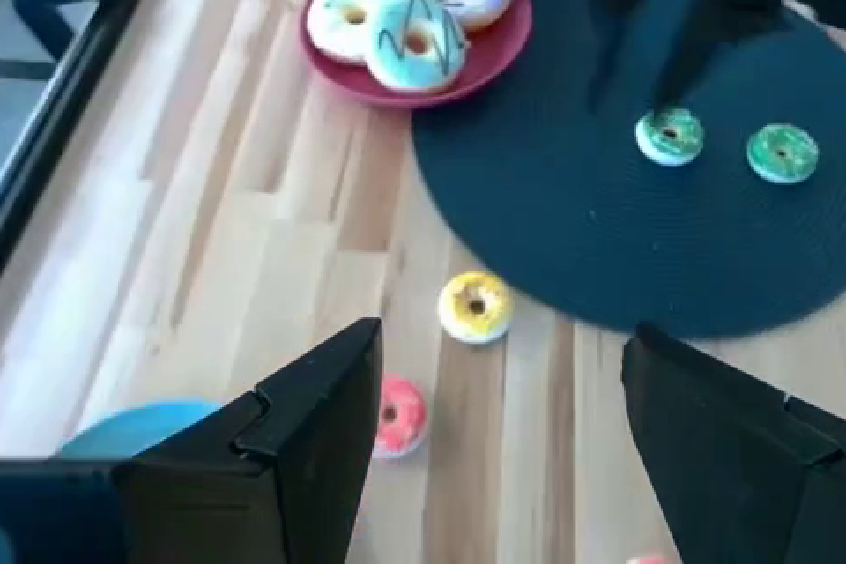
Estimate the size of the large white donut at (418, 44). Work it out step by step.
Actual span ≈ 7.5 cm
Edges: (370, 36), (465, 54)
Span in pixels = √((465 - 370)² + (54 - 36)²) = 97 px
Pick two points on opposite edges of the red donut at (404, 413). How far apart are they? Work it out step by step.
Actual span ≈ 4.5 cm
Edges: (397, 456), (407, 380)
Span in pixels = √((407 - 397)² + (456 - 380)²) = 77 px
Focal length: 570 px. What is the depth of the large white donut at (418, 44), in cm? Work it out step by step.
Distance from the camera = focal length · actual span / span in pixels = 570 · 7.5 / 97 = 44.1 cm
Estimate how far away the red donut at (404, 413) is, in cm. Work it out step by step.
Distance from the camera = focal length · actual span / span in pixels = 570 · 4.5 / 77 = 33.3 cm
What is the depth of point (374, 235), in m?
0.417
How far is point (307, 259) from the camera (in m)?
0.409
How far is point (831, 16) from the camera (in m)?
0.273
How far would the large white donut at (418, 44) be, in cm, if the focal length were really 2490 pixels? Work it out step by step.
Distance from the camera = focal length · actual span / span in pixels = 2490 · 7.5 / 97 = 192.5 cm
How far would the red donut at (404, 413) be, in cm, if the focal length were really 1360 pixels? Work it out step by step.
Distance from the camera = focal length · actual span / span in pixels = 1360 · 4.5 / 77 = 79.5 cm
